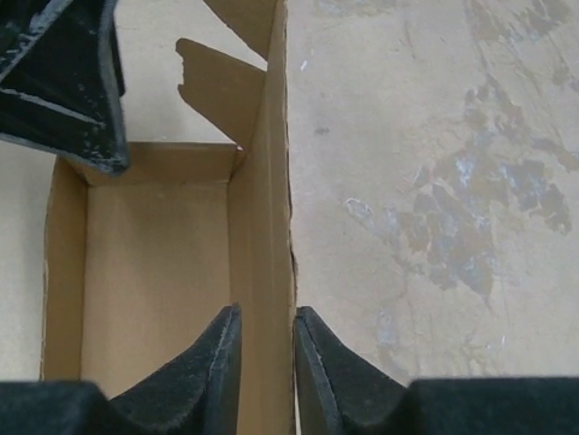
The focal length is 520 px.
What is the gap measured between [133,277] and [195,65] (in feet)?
0.453

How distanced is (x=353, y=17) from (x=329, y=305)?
22.1cm

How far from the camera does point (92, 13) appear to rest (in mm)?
189

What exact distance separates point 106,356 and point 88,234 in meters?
0.073

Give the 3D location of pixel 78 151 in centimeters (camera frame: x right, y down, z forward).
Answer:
(-9.9, -3.1, 24.1)

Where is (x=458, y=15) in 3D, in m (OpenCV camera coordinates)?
(0.136, -0.164, 0.423)

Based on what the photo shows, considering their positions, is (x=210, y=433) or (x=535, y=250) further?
(x=535, y=250)

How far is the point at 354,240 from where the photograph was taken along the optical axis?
0.350m

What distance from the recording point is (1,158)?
1.046 feet

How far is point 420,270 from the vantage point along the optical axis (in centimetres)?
35.3

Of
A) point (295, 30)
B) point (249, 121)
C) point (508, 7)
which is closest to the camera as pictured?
point (249, 121)

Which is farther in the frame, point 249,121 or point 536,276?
point 536,276

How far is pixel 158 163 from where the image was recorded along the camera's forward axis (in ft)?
1.024

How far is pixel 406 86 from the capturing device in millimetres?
393

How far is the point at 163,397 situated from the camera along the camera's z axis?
0.080m

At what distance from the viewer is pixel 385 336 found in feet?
1.102

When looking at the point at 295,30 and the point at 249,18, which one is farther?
the point at 295,30

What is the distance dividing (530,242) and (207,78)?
0.856 feet

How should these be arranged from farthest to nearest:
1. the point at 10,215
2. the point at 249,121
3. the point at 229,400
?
the point at 10,215 → the point at 249,121 → the point at 229,400

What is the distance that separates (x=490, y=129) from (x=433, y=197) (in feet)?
0.251

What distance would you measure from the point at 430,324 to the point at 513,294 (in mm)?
67

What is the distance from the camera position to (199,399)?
0.258 feet

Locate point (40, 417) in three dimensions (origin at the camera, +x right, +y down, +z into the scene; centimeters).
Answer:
(-1.6, 1.3, 3.4)
